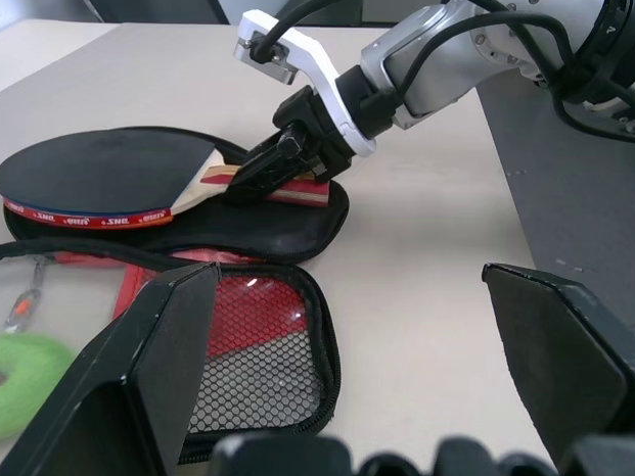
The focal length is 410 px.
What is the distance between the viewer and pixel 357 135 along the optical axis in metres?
0.258

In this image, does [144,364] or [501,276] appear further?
[501,276]

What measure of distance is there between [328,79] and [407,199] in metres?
0.116

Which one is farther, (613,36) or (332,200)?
(332,200)

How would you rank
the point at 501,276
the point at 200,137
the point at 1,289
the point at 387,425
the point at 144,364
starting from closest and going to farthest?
1. the point at 144,364
2. the point at 501,276
3. the point at 387,425
4. the point at 1,289
5. the point at 200,137

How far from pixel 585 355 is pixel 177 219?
272mm

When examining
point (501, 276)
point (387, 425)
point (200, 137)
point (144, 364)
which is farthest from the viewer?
point (200, 137)

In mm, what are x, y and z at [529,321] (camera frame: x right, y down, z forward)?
(44, 17, 82)

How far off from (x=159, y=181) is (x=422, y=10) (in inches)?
8.51

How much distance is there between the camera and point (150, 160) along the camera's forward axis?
328 millimetres

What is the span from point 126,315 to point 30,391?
0.173 meters

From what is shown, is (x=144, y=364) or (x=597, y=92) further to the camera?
(x=597, y=92)

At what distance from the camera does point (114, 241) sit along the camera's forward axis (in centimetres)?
27.2

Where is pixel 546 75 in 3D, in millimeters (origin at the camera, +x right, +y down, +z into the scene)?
(129, -92, 224)

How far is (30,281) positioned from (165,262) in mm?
93

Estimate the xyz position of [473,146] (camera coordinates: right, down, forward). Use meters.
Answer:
(0.147, -0.086, 0.377)

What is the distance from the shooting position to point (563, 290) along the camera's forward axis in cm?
7.4

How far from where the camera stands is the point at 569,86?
0.225 meters

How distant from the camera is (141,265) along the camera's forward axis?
25.1 cm

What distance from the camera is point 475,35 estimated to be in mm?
223

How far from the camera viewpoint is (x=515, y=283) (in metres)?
0.089

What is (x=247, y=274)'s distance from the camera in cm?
25.3

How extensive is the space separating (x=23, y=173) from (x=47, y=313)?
130 millimetres
